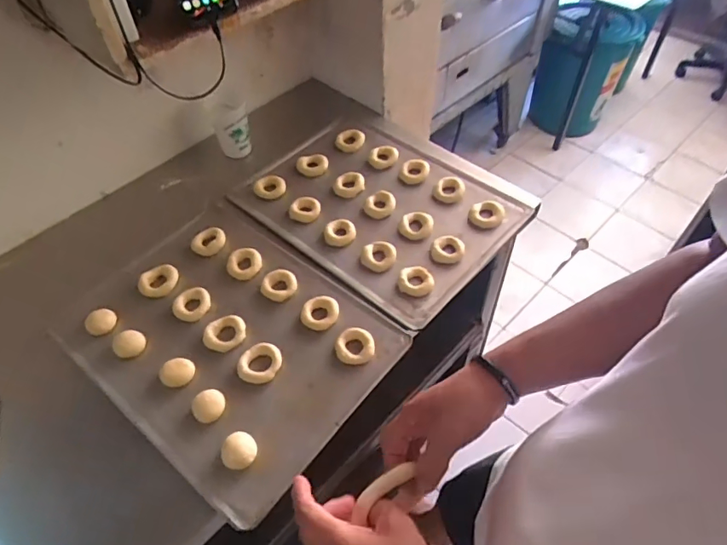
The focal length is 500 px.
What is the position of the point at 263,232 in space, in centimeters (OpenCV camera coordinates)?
(-16.9, -6.7, 85.4)

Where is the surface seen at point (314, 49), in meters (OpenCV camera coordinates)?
(-0.100, -0.458, 1.036)

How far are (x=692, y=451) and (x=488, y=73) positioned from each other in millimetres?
2106

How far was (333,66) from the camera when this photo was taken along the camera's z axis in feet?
3.625

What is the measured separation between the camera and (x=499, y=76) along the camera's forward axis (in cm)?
221.0

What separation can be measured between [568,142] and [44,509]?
2.714 meters

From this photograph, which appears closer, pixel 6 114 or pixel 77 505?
pixel 77 505

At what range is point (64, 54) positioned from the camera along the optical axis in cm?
72.4

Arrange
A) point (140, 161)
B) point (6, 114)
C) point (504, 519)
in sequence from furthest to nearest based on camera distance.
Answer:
1. point (140, 161)
2. point (6, 114)
3. point (504, 519)

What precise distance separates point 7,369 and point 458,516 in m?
0.792

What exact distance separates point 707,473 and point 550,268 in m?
1.924

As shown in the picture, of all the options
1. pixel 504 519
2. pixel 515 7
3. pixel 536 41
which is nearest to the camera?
pixel 504 519

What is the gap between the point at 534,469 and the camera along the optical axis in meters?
0.385

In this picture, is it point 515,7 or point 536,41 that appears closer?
point 515,7

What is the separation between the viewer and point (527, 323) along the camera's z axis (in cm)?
199.1

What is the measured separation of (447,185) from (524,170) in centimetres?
172.2

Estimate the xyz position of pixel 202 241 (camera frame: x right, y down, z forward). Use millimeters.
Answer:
(-268, -52, 839)

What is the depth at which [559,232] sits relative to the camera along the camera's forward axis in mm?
2215

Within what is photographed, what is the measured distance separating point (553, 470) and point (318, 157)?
73.2 centimetres

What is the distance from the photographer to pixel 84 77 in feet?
2.512

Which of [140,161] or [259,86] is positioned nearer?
[140,161]

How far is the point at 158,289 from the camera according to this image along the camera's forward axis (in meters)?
0.774

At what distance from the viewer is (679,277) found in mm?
440
